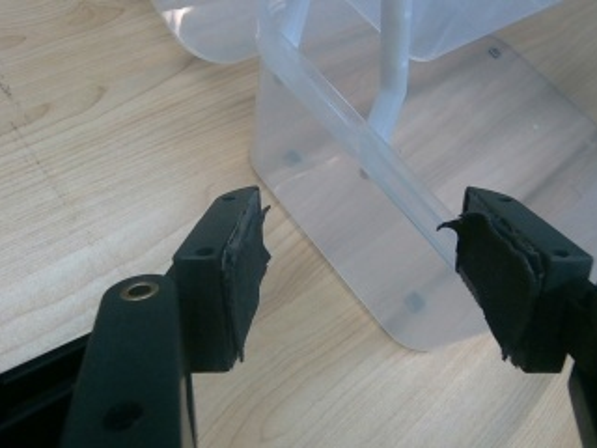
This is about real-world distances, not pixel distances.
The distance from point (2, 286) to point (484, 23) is 24.3 centimeters.
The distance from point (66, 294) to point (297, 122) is 14.1 centimeters.
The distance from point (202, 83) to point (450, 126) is 19.1 centimeters.
